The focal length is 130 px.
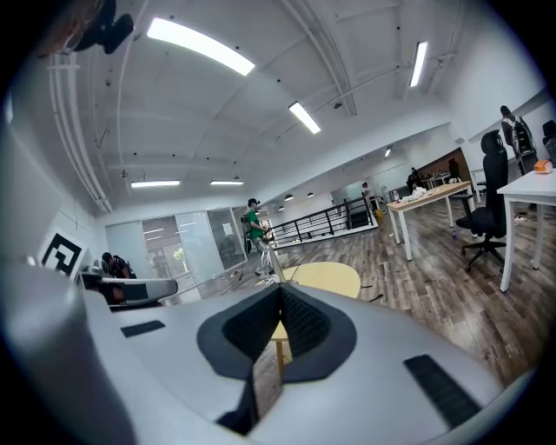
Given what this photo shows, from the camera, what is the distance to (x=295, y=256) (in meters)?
3.567

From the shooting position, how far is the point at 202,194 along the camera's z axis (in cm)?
459.4

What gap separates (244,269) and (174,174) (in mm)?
3949

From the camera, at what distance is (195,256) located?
380.5 cm

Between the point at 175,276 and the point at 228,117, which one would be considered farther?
the point at 175,276

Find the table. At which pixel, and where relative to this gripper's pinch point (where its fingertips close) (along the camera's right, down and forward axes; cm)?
[334, 279], offset (26.7, 23.1, 43.8)

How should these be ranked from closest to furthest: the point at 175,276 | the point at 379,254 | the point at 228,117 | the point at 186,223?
the point at 379,254 < the point at 228,117 < the point at 175,276 < the point at 186,223

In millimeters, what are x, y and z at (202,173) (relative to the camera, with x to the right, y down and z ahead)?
(-2765, -1626, 4269)

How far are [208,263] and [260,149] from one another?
4.343 meters

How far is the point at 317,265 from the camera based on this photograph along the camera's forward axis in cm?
77.2

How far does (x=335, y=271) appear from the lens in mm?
613

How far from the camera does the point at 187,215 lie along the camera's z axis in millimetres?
4003

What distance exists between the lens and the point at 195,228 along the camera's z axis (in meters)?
4.087

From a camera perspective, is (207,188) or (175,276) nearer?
(175,276)

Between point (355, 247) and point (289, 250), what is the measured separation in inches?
93.77

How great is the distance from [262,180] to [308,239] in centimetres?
307.5

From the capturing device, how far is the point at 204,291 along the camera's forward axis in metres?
2.883

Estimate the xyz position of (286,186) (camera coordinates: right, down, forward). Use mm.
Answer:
(289, -1179, 4814)
